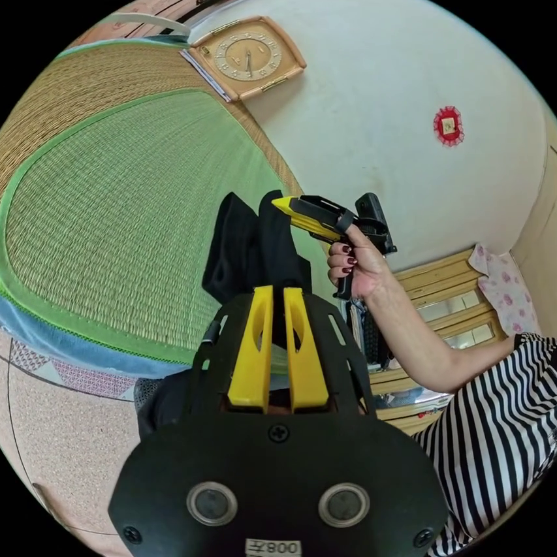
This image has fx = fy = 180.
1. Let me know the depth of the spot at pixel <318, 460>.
3.6 cm
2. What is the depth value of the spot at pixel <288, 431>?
4.5 cm
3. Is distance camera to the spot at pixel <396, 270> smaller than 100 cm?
no
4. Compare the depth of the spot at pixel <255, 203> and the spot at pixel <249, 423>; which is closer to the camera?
the spot at pixel <249, 423>
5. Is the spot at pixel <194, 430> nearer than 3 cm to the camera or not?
no
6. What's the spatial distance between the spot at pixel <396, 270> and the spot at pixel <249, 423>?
230.3 cm
